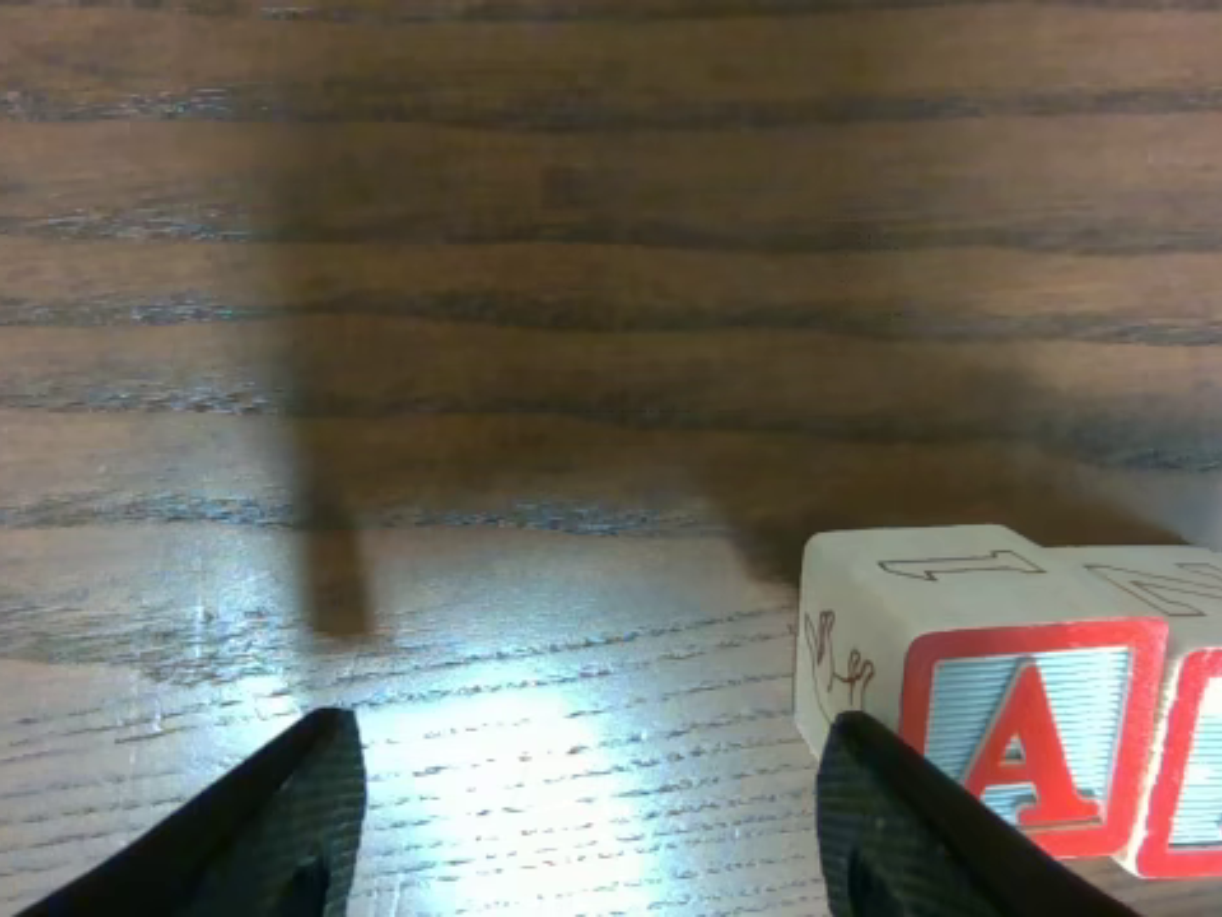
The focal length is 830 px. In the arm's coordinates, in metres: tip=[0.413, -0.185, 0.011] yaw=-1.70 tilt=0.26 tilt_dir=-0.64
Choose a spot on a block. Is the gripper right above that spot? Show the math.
Block: pixel (1024, 742)
Spot straight below the gripper: (559, 675)
Offset right in the image: about 0.045 m
Offset up in the image: about 0.007 m, after correcting for the viewing angle (in raw pixels, the point is below the landing spot)
Image right, in the arm's axes = (cos(yaw), sin(yaw)) = (cos(-1.70), sin(-1.70)) = (-0.129, -0.992)
Image up, in the arm's axes = (-sin(yaw), cos(yaw)) = (0.992, -0.129)
Move = offset right * image right + offset up * image up = 0.045 * (-0.129, -0.992) + 0.007 * (0.992, -0.129) = (0.001, -0.046) m
New position = tip + move = (0.413, -0.185) + (0.001, -0.046) = (0.414, -0.231) m
Distance to move = sqrt(0.001^2 + (-0.046)^2) = 0.046 m
Lined up (within 0.02 m)? 0.046 >= 0.02, so no
